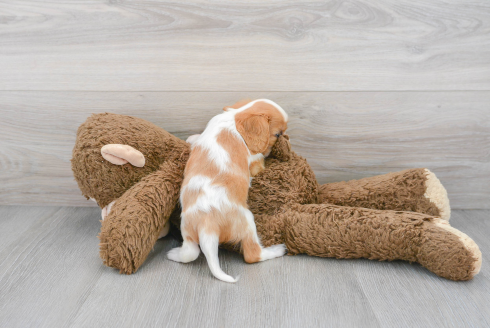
Question: Which of the white and tan puppy @ (x=227, y=183) and the spot at (x=365, y=137) is at the front, depth-wise? Tell me briefly.
Answer: The white and tan puppy @ (x=227, y=183).

Question: How far is the plush teddy bear from me, looking through this camera (centimetres)? Tell me briefly.
Answer: Around 79.5 cm.

Question: In three-dimensional space, how far apart are the spot at (x=331, y=52) and the plush teddy bear @ (x=275, y=203) (centimetres)? Tell me briefly.
Answer: Close to 29.1 cm.

Question: Depth estimate for the spot at (x=124, y=239), please. (Unit: centimetres) Tell me briefly.
Answer: Its depth is about 70.1 cm.

Question: What is the true 3D distance from the white and tan puppy @ (x=227, y=183) to the spot at (x=365, y=137) (centimetres)? Tell me briefly.
Answer: It comes to 32.1 cm.

Question: The spot at (x=419, y=0) is how far from the camera (centimetres)? Tell me briefly.
Answer: 84.9 cm from the camera.

Question: distance camera the spot at (x=331, y=52)
(Unit: centimetres) Tell me briefly.
Answer: It's roughly 86.7 cm from the lens.

